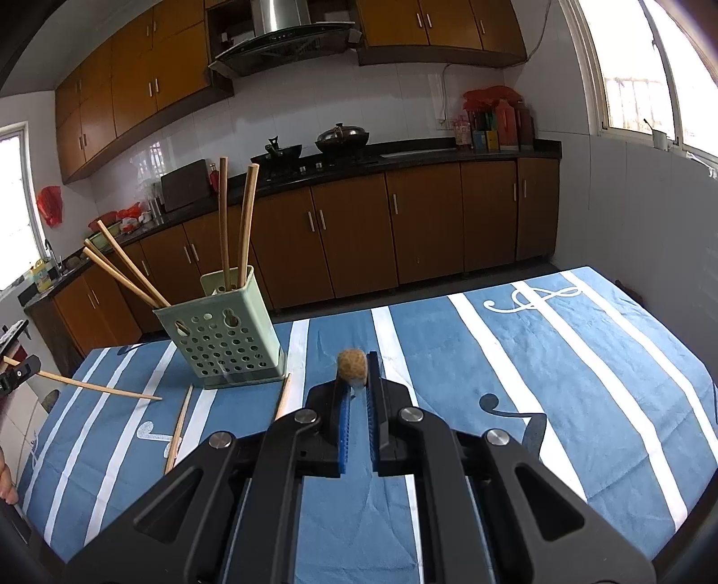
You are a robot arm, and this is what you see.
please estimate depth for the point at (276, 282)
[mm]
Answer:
1567 millimeters
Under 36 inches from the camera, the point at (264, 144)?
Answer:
no
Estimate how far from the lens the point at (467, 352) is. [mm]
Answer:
341 millimeters
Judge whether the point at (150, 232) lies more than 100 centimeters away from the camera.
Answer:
yes
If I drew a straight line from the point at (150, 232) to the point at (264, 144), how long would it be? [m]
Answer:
0.972 meters
